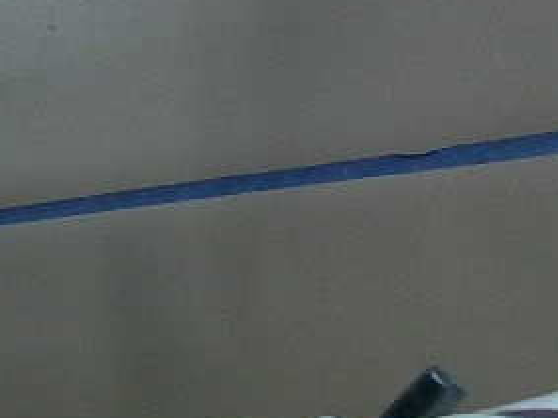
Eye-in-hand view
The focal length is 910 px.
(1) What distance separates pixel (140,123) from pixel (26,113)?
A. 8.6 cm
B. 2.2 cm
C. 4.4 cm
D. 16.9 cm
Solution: A
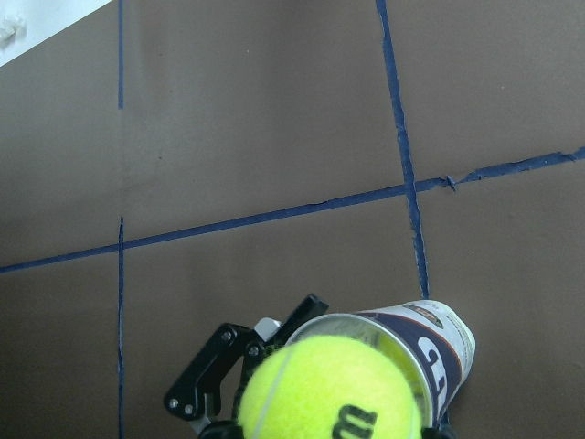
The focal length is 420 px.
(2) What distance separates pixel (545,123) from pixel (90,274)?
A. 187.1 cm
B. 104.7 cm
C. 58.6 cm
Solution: C
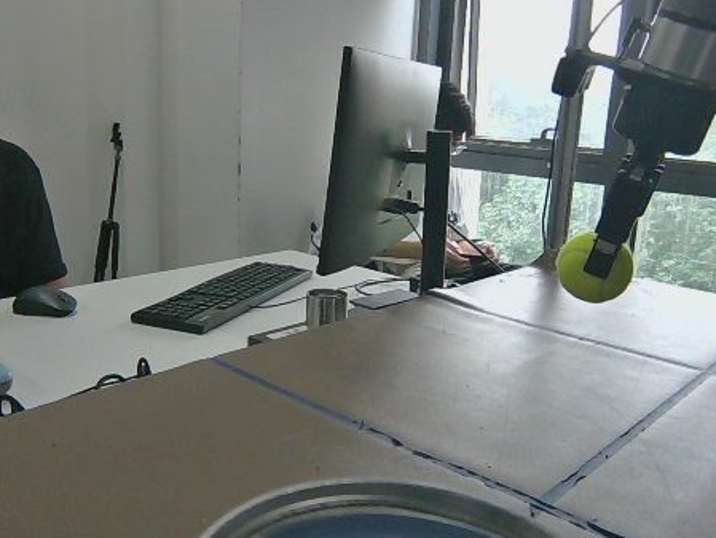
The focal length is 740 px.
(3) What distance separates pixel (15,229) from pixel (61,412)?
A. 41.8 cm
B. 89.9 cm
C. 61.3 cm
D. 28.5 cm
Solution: B
